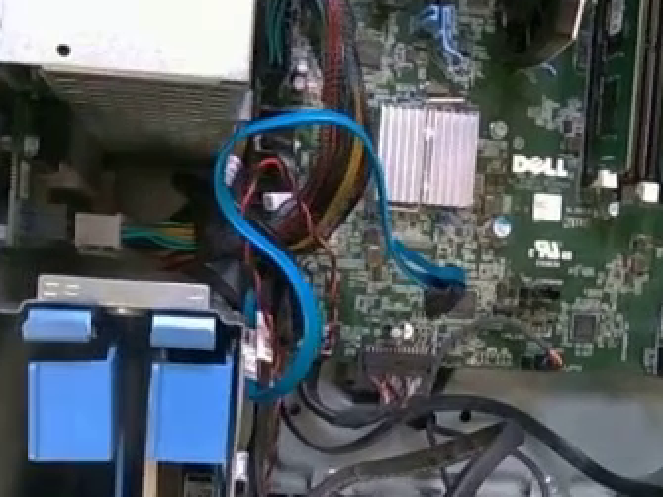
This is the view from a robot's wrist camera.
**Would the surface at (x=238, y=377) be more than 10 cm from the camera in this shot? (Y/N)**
Y

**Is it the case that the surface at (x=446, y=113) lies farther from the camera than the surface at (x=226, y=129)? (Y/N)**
Y

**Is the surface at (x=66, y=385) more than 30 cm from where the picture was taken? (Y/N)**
N

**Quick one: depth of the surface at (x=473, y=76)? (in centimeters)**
36.0

